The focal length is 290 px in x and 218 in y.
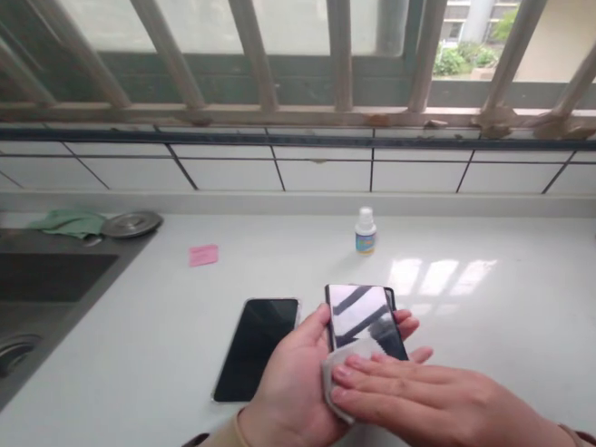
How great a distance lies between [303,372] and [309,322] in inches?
2.28

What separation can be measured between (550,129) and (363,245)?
335 millimetres

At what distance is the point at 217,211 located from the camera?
55.2 cm

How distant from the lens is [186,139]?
1.558 feet

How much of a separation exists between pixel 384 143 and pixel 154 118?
0.32 meters

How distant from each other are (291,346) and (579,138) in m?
0.51

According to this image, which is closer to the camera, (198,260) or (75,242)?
(198,260)

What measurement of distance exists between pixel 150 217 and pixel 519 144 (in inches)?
24.24

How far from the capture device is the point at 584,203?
1.338 ft

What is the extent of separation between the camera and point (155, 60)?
0.41m

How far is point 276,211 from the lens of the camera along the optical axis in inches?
20.27

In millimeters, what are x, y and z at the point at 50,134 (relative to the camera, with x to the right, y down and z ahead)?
(-338, -165, 516)

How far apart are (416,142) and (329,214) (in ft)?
0.64

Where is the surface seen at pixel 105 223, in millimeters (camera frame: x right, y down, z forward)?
(-310, 3, 575)

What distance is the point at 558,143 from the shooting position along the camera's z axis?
0.36 meters

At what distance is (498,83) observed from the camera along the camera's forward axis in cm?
33.4

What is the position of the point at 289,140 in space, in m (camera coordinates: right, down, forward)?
(-0.008, -0.157, 0.440)

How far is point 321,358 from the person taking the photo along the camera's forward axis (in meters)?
0.23

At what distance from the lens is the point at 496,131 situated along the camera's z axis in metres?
0.36
